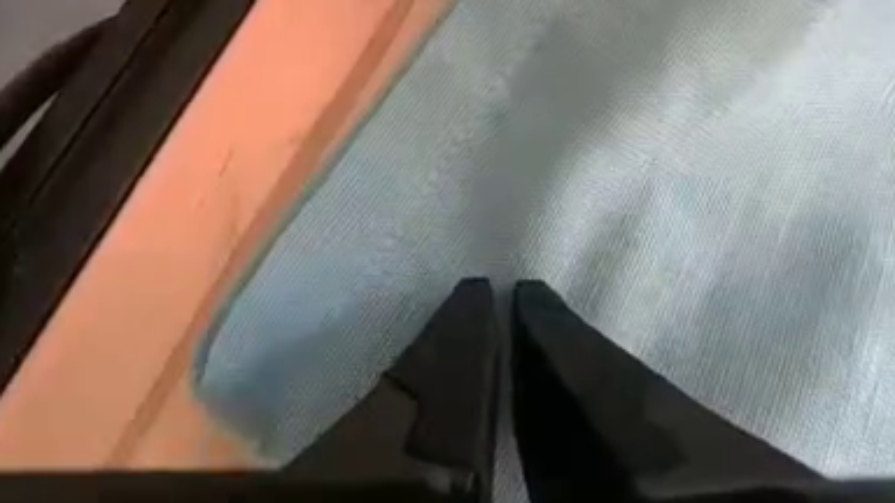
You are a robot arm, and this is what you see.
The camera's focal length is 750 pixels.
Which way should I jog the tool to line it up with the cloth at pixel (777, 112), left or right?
Right, as far as I can tell.
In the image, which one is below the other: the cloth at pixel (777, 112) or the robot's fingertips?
The robot's fingertips appear below the cloth at pixel (777, 112) in the image.
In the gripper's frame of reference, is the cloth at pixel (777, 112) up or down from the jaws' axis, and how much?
It's 1in up.
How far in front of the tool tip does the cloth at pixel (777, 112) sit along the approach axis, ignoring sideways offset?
Close to 1in.
